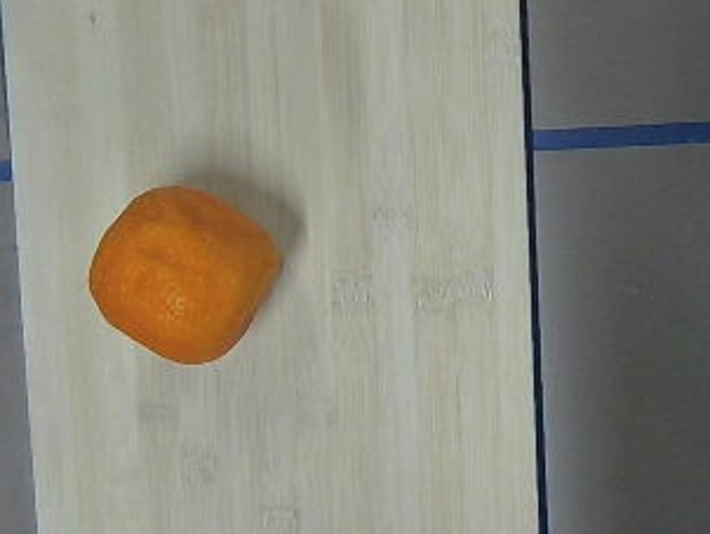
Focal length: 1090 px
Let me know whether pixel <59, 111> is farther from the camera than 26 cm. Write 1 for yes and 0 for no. 1
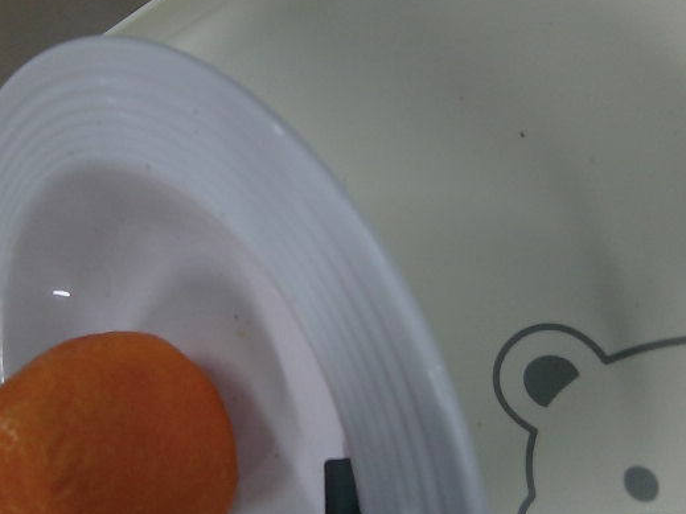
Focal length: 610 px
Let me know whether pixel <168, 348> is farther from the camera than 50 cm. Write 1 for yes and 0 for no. 0
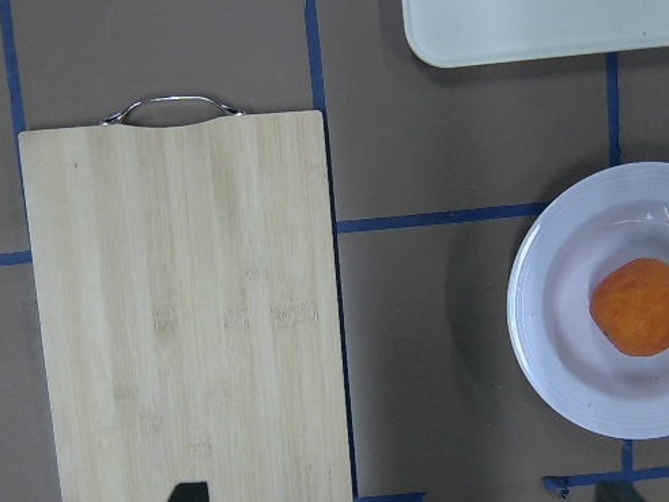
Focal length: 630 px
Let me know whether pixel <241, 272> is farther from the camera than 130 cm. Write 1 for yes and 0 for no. 0
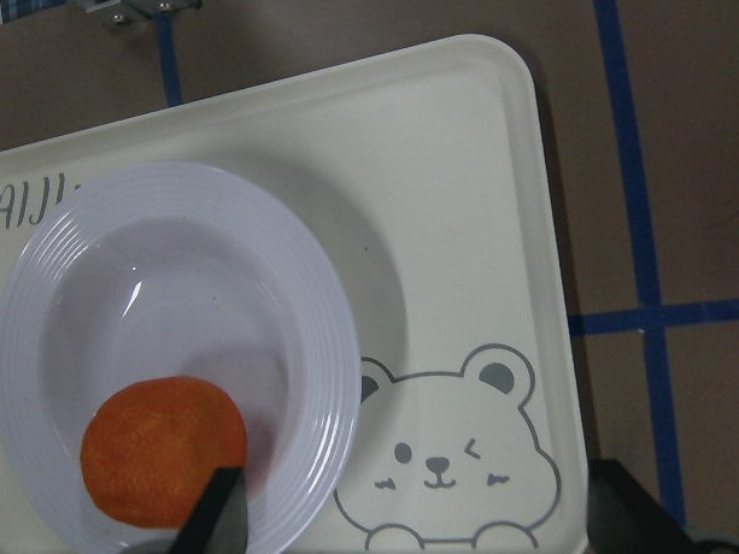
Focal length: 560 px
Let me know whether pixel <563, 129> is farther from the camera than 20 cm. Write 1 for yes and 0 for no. 1
